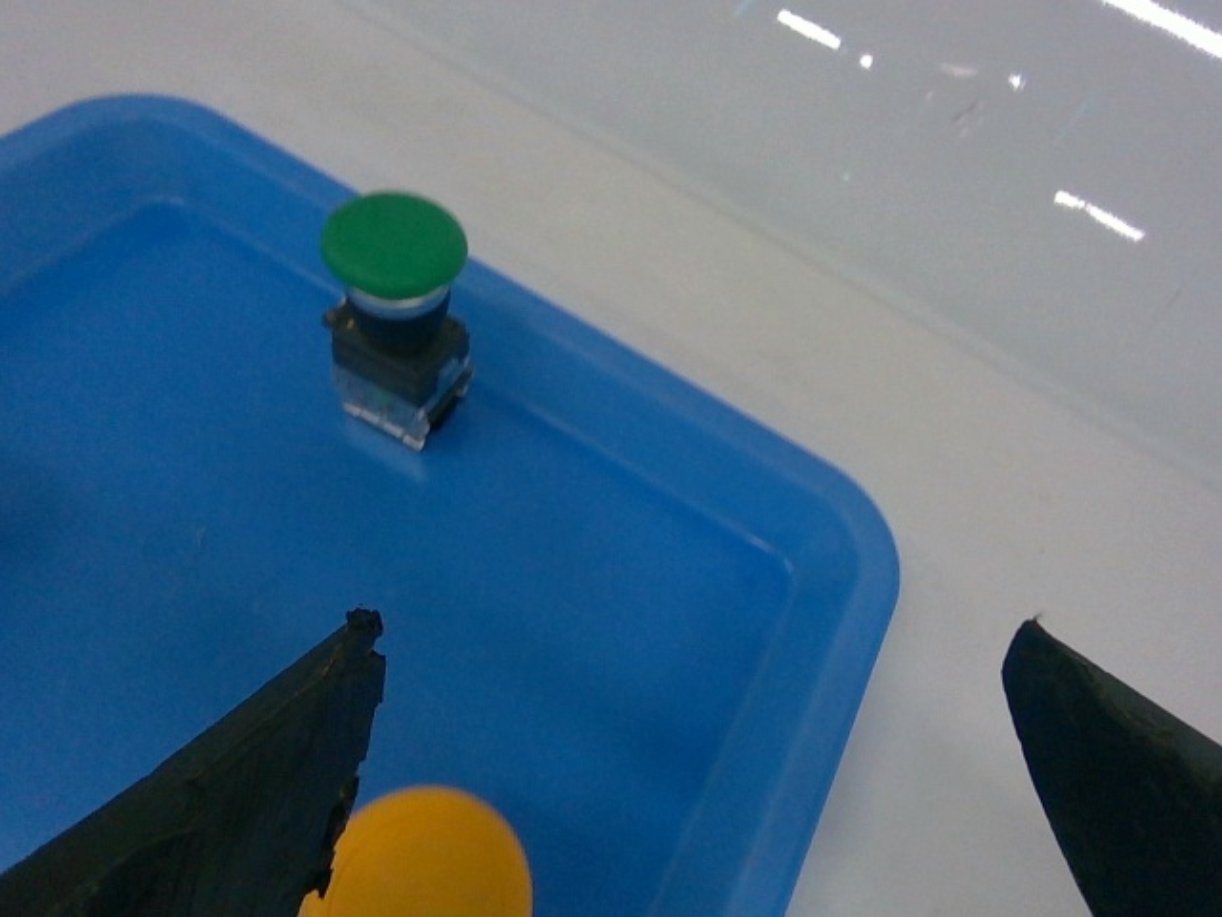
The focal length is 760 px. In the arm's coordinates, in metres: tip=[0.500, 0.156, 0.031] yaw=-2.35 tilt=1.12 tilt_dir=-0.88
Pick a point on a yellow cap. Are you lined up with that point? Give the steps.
Yellow cap: at (422, 856)
Where the gripper would land if it went straight down: (564, 813)
Error right in the picture ≈ -0.033 m
Error up in the picture ≈ -0.021 m
Picture right, in the arm's axes = (cos(yaw), sin(yaw)) = (cos(-2.35), sin(-2.35)) = (-0.703, -0.711)
Picture up, in the arm's axes = (-sin(yaw), cos(yaw)) = (0.711, -0.703)
Move = error right · picture right + error up · picture up = -0.033 · (-0.703, -0.711) + (-0.021) · (0.711, -0.703) = (0.008, 0.038) m
Target = tip + move = (0.500, 0.156) + (0.008, 0.038) = (0.508, 0.194) m
Distance to move = √(0.008² + 0.038²) = 0.039 m
Lined up (within 0.02 m)? 0.039 ≥ 0.02, so no
